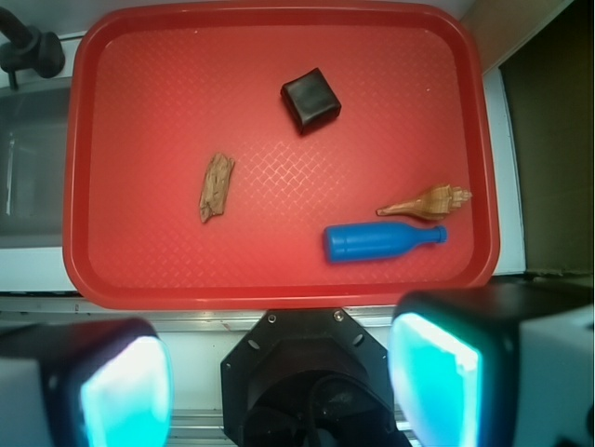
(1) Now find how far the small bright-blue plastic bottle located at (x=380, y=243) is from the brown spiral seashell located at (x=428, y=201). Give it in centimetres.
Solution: Approx. 6.1cm
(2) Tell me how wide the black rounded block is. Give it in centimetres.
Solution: Approx. 4.2cm
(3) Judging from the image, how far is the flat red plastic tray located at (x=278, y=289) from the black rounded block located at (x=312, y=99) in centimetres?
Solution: Approx. 17.5cm
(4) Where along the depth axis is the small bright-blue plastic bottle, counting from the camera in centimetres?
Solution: Approx. 26.6cm
